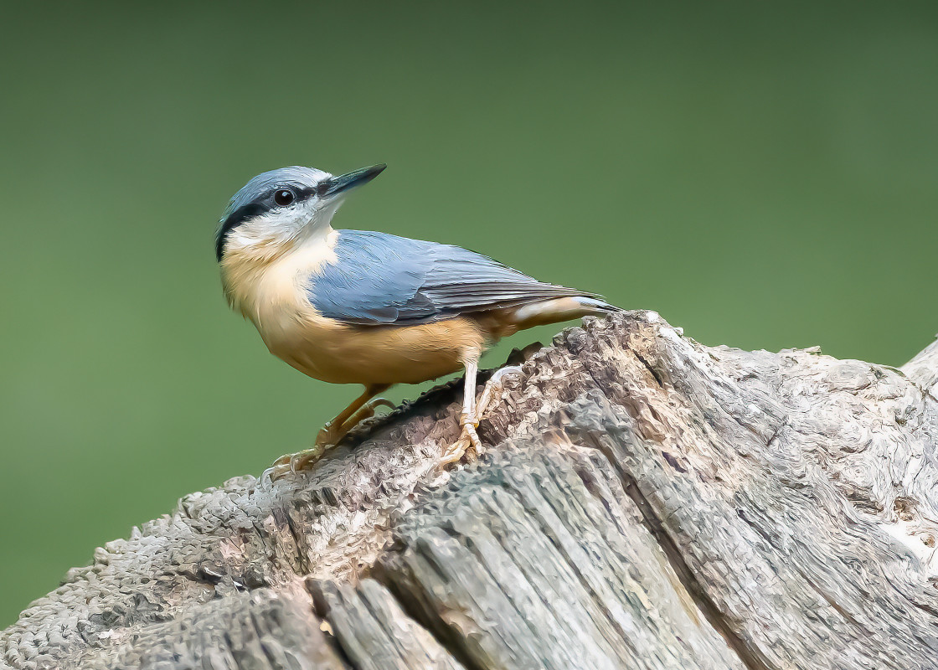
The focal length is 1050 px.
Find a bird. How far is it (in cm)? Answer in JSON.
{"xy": [369, 298], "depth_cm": 28.3}
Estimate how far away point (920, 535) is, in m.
0.254
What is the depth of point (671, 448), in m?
0.239
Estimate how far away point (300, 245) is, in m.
0.299
